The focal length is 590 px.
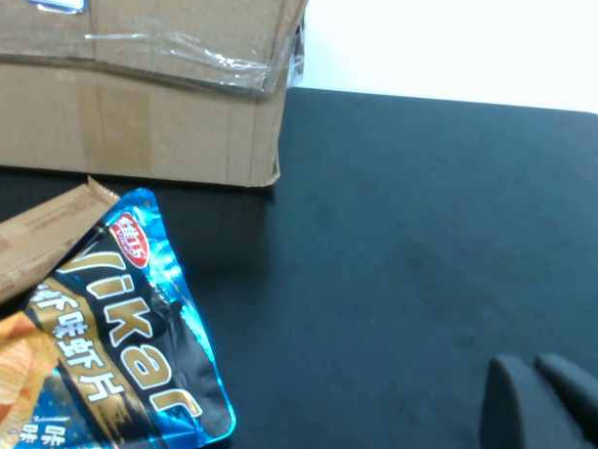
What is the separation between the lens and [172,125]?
17.93 inches

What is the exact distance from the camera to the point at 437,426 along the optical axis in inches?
13.47

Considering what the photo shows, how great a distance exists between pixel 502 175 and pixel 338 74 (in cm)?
22.3

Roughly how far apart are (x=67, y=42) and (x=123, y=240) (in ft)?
0.53

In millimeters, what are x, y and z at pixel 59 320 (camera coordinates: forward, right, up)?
(310, -125, -50)

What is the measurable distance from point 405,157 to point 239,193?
0.559 ft

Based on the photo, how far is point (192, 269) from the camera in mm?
416

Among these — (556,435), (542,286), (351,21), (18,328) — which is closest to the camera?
(556,435)

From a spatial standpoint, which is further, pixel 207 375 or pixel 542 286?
pixel 542 286

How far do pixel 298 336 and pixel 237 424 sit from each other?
74mm

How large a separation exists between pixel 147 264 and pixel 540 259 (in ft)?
1.01

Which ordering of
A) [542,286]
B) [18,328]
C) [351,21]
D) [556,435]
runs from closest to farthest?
[556,435] < [18,328] < [542,286] < [351,21]

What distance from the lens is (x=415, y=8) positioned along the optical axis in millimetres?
638

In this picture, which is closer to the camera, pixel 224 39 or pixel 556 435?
pixel 556 435

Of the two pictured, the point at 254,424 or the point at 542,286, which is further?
the point at 542,286

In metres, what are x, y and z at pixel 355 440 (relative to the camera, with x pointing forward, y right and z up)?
(0.327, 0.031, -0.120)

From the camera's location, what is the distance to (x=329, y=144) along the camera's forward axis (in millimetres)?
563

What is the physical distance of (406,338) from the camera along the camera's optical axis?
1.278 ft

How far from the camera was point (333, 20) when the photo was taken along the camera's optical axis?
2.103ft

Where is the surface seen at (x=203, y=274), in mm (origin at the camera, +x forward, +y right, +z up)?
(413, -67, -35)

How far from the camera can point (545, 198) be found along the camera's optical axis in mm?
543

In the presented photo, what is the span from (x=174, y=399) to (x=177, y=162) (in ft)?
0.72

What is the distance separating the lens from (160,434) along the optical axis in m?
0.30
